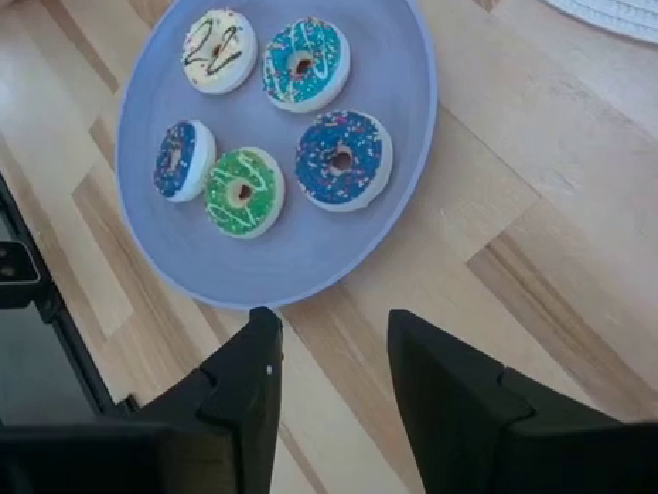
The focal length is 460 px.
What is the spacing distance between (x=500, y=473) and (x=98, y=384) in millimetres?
308

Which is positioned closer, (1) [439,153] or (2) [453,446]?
(2) [453,446]

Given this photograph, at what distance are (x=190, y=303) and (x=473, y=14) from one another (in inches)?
8.51

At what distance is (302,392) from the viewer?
9.49 inches

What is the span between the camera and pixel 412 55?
21.7cm

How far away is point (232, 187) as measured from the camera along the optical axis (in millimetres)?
247

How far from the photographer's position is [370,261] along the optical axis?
0.232m

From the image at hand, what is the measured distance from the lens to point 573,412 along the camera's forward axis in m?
0.063

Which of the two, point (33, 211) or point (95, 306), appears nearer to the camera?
point (95, 306)

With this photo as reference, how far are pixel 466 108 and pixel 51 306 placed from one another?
0.310 meters

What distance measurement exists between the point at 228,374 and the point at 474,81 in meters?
0.194

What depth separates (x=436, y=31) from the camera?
227 millimetres

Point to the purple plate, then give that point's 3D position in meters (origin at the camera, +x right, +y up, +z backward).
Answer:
(304, 252), at (-0.013, -0.003, -0.233)

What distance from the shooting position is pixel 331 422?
23.3cm

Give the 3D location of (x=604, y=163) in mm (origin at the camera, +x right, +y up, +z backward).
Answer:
(111, 34, -194)

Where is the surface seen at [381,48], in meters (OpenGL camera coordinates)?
(0.025, 0.098, -0.230)

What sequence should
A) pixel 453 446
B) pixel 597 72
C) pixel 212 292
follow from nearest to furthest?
pixel 453 446
pixel 597 72
pixel 212 292

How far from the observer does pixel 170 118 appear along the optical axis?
28.2 centimetres
